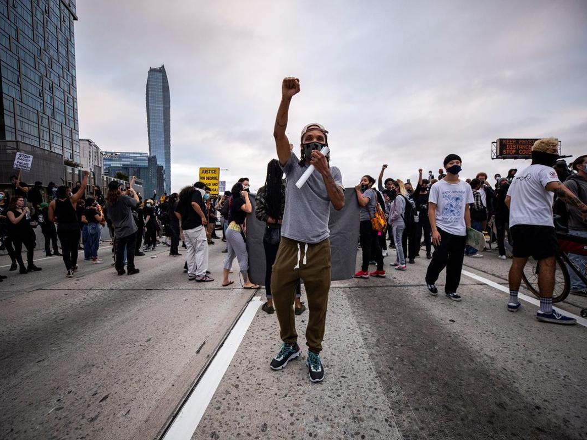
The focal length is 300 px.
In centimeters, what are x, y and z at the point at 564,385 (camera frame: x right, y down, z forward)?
(213, 130, 241)

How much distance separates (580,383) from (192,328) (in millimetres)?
3680

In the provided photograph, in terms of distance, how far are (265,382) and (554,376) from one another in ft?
7.86

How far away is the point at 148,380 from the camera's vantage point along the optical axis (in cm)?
245

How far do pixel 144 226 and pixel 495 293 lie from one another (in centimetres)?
1144

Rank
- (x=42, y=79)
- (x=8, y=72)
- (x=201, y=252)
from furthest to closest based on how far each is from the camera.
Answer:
(x=42, y=79), (x=8, y=72), (x=201, y=252)

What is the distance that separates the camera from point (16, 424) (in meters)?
1.98

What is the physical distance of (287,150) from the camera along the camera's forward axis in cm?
240

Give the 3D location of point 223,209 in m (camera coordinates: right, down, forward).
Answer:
(-1.83, -0.27, 7.61)

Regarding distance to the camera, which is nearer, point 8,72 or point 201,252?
point 201,252

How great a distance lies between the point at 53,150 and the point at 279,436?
6797cm

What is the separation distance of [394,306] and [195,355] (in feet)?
9.17

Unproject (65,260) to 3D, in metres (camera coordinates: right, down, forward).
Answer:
(-5.22, 0.92, 6.60)

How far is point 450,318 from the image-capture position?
12.6 feet

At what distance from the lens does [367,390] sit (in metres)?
2.32

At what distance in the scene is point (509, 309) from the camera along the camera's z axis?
412 centimetres

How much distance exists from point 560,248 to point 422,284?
2010mm

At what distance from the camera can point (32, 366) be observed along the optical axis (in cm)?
275

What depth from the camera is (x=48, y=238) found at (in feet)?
33.0

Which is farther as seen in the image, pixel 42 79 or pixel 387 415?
pixel 42 79

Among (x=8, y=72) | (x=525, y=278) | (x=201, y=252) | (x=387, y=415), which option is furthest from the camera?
(x=8, y=72)

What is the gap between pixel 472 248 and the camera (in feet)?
29.5

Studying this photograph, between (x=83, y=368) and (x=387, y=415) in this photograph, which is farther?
(x=83, y=368)
